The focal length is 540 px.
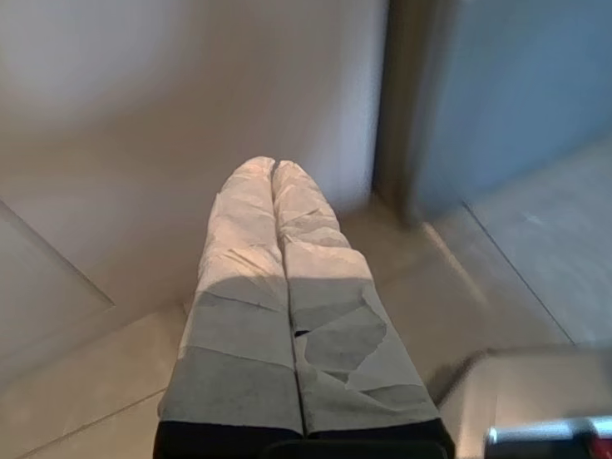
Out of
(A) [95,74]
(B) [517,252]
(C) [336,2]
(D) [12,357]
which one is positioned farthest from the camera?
(B) [517,252]

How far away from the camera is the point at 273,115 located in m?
0.737

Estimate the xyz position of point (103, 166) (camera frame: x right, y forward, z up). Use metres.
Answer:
(-0.253, 0.646, 0.079)

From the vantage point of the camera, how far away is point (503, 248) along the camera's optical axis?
1108 millimetres

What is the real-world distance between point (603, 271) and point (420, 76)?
1.901 ft

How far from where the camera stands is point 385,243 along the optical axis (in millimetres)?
1119

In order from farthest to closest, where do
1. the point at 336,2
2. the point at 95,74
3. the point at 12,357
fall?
the point at 12,357
the point at 336,2
the point at 95,74

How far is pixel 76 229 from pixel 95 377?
411 mm

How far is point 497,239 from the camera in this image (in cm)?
111.4

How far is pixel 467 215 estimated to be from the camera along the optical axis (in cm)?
113.7

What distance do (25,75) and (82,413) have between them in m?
0.712

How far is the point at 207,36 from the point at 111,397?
721 mm

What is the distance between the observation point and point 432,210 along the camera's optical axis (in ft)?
3.601

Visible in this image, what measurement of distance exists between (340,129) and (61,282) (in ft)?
1.613

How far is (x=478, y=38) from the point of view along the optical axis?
67.7 cm

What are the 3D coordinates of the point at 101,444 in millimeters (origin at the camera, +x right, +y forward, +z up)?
(-370, 955, -386)

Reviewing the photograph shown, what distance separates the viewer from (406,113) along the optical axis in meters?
0.834

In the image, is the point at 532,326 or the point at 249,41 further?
the point at 532,326

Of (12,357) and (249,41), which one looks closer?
(249,41)

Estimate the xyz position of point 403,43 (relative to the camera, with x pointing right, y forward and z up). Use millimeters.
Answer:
(121, 733, 244)

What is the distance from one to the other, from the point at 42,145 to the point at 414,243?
749 millimetres

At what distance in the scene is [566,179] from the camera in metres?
1.164

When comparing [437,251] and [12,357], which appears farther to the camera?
[437,251]
